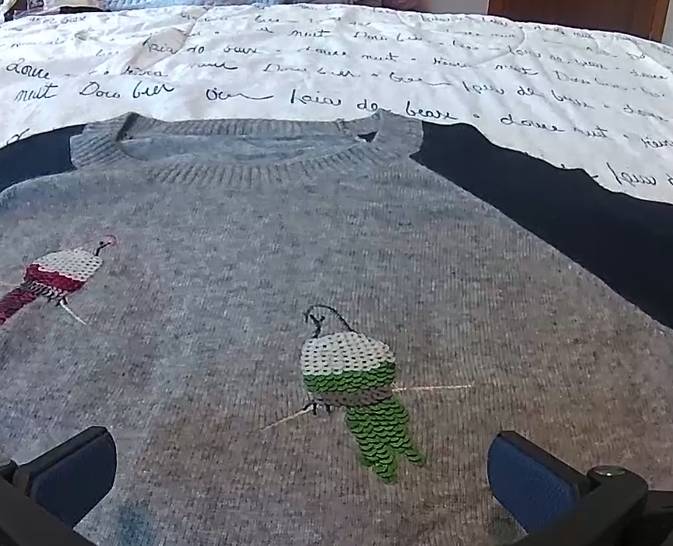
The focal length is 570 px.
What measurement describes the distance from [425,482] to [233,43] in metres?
0.48

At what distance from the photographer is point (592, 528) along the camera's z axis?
2.91 inches

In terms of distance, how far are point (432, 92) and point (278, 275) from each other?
0.26 m

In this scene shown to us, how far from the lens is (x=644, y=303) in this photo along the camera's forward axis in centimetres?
23.5

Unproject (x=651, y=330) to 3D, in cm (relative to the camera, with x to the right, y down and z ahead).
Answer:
(13.8, 2.3, 22.0)

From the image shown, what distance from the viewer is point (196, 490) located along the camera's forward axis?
0.519 feet

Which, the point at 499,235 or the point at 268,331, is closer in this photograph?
the point at 268,331

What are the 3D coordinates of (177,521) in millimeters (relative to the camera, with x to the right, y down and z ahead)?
(-46, 72, 149)

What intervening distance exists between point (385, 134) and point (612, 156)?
170 mm

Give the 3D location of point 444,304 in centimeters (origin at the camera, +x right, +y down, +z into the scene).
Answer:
(4.5, 1.3, 23.1)

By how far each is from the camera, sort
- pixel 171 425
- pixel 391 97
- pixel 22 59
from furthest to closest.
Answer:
pixel 22 59
pixel 391 97
pixel 171 425

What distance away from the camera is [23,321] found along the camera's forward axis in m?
0.21

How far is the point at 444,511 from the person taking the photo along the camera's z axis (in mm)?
156

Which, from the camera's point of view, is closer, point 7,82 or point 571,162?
point 571,162

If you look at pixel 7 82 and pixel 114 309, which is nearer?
pixel 114 309

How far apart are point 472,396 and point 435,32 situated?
52.0 cm

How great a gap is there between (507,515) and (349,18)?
0.59 meters

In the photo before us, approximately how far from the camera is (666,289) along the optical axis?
9.63 inches

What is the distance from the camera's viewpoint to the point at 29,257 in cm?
24.3

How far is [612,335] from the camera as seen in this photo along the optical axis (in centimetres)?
21.8

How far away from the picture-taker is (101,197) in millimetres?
281

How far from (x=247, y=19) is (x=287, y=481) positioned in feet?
1.88

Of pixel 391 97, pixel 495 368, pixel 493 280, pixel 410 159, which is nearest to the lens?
pixel 495 368
